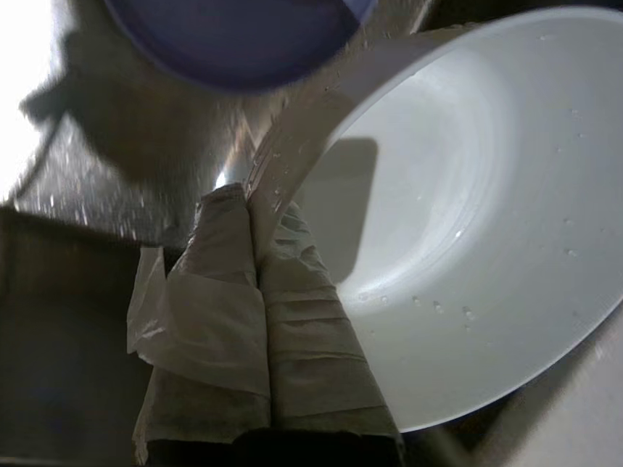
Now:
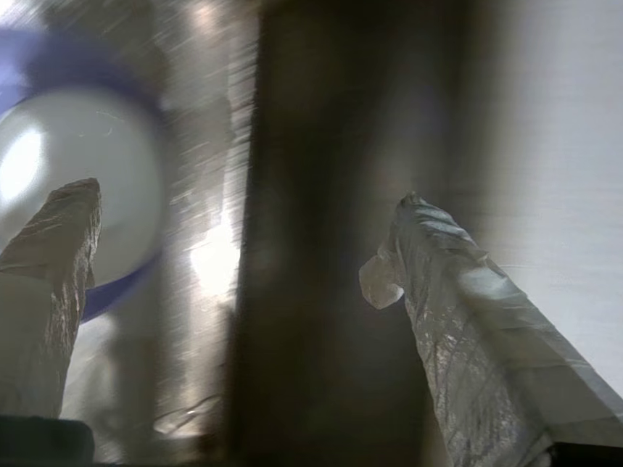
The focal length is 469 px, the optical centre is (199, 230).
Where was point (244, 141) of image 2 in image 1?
out of view
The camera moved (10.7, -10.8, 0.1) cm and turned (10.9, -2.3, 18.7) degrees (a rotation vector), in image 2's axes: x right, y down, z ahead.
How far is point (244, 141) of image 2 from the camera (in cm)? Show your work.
Same point in image 1: out of view, so can't triangulate
Estimated depth ≈ 39.5 cm
